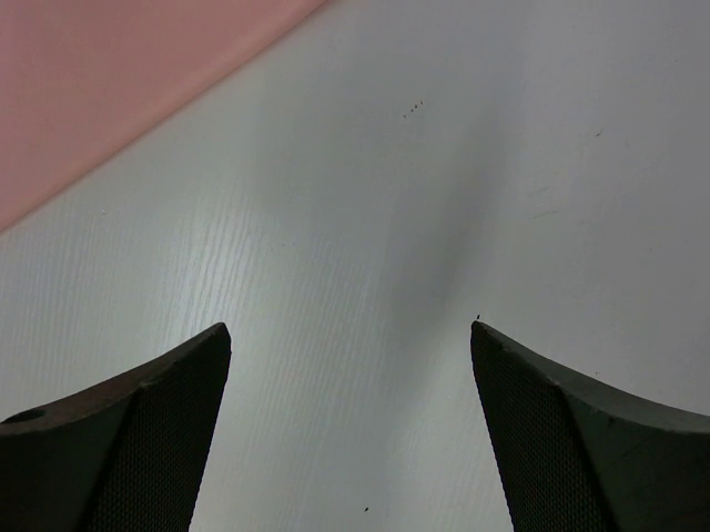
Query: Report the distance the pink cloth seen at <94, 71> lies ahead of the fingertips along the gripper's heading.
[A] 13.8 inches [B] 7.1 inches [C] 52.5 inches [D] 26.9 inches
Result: B
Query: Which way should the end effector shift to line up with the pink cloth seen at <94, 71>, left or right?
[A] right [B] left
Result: B
